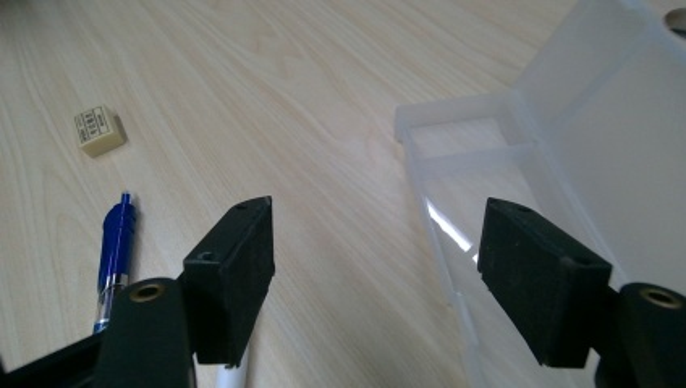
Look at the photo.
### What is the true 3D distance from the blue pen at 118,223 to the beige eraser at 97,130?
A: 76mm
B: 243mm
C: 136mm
A

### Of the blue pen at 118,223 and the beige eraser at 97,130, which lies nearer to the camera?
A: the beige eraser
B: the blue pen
B

